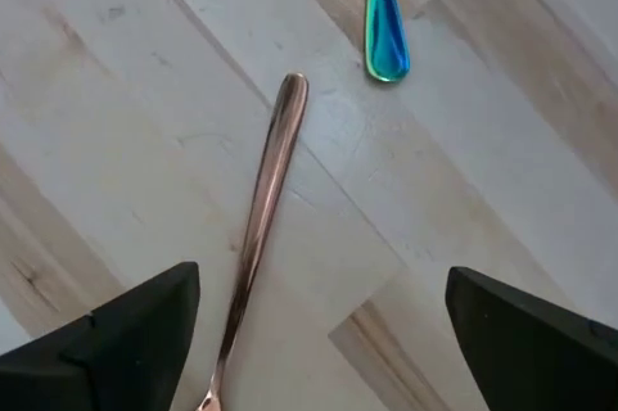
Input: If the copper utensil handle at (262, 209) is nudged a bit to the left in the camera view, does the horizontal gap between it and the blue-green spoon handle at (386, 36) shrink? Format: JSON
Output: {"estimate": "no"}
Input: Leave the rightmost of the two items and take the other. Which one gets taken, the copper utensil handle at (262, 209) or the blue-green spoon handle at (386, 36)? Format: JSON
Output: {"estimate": "the copper utensil handle"}
